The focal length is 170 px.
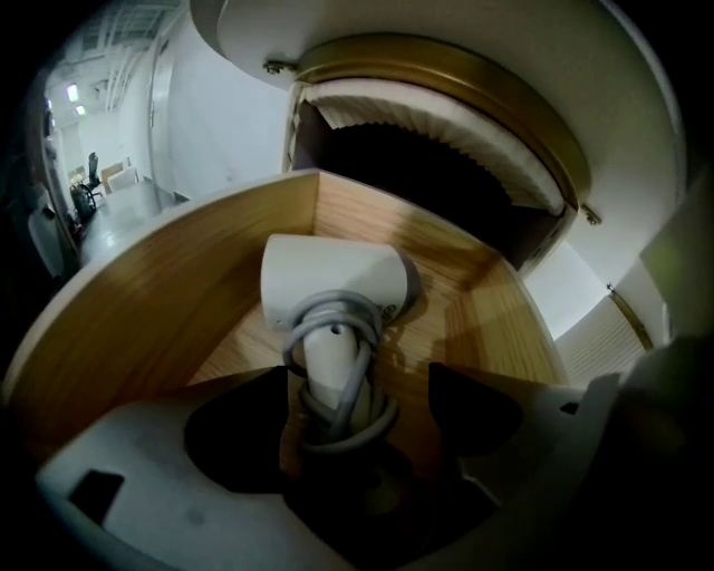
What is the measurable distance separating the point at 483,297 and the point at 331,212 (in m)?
0.17

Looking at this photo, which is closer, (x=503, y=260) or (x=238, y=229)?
(x=238, y=229)

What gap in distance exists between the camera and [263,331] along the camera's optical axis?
12.4 cm

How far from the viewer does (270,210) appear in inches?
4.38

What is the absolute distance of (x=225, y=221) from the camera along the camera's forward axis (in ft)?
0.26

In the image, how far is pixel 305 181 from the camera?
0.13 meters

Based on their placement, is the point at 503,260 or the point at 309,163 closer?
the point at 503,260

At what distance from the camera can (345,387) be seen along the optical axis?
8.6cm

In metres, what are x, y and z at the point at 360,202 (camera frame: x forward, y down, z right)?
(0.157, -0.082, 0.000)

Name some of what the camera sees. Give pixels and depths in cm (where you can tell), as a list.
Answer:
- open drawer (146, 300)
- hair dryer (334, 283): 9.5 cm

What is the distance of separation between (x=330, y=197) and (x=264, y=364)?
162 mm

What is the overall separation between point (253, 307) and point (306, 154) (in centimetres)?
15.9

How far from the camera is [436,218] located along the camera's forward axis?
147 millimetres

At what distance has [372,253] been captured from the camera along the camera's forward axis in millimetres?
108

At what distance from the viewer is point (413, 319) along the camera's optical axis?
0.538 feet

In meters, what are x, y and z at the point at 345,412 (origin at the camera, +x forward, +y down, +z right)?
(0.062, 0.055, -0.007)

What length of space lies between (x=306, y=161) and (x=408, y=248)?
0.14 metres

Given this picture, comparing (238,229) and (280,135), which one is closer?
(238,229)
